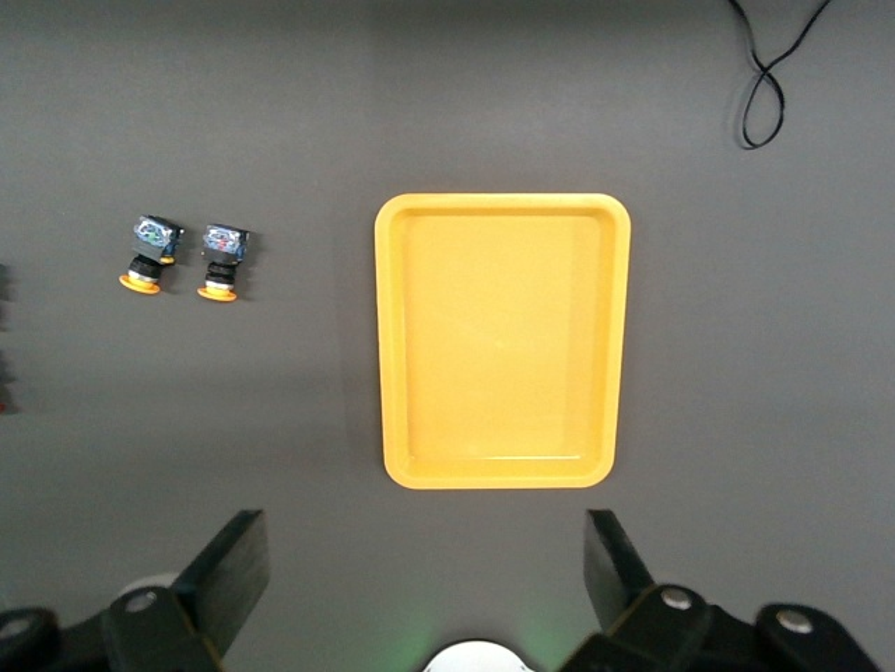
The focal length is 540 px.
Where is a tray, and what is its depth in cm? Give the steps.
Position in the image: (501, 287)
Edges: (502, 195), (502, 487)
Span in pixels = 487 - 195 = 292 px
Real span ≈ 33.1 cm
Depth = focal length · real span / span in pixels = 540 · 33.1 / 292 = 61.2 cm
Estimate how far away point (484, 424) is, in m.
0.643
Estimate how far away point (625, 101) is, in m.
0.557
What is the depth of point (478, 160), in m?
0.571
